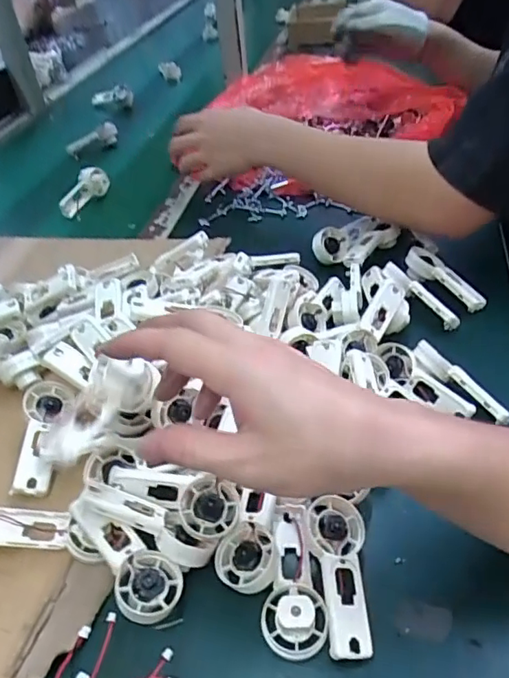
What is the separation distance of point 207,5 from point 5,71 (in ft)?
2.164

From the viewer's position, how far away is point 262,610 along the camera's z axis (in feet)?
1.090

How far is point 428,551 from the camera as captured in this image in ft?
1.189

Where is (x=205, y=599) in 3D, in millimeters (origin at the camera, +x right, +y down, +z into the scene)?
(-31, 164, 341)

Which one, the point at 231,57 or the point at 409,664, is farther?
the point at 231,57

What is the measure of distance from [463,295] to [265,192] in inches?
12.13

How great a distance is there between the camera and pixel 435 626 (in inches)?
12.88

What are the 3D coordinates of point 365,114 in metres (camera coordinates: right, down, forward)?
(0.164, -0.332, 0.798)

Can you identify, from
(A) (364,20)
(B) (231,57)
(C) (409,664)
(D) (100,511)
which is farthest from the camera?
(B) (231,57)

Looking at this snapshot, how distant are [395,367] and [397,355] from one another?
0.034ft

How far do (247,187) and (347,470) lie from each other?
1.802 feet

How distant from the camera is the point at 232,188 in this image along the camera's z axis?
0.755 meters

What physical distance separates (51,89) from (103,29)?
60.5 cm

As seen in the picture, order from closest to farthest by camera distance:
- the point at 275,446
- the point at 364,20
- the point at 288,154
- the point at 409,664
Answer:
the point at 275,446 → the point at 409,664 → the point at 288,154 → the point at 364,20

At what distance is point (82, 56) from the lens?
1378 millimetres

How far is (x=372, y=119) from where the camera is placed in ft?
2.589

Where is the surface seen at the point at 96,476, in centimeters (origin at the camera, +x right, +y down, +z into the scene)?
(-11.5, 10.0, 39.3)

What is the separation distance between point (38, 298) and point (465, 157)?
0.423 meters

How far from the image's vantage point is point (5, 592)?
34.6 centimetres

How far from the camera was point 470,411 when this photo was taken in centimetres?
41.6

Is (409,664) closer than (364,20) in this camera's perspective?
Yes

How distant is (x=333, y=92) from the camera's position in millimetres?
850

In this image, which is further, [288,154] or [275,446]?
[288,154]
